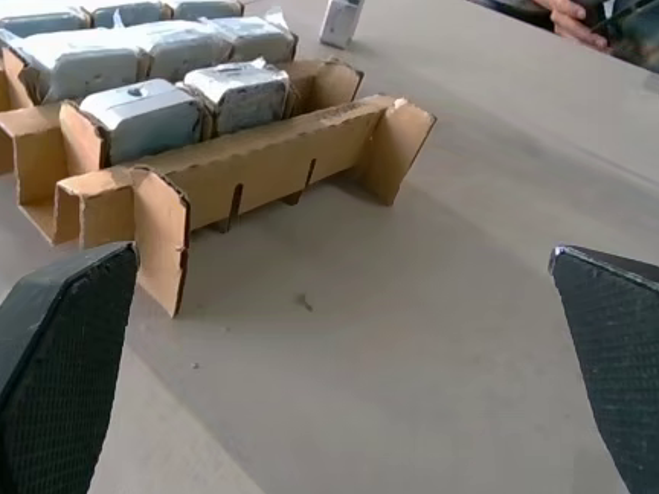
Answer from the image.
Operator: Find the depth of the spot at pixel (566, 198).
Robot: 36cm
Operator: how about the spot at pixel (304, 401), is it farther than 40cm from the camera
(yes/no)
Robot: No
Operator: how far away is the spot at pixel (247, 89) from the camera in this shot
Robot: 25cm
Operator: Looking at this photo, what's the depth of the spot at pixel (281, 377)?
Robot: 19cm
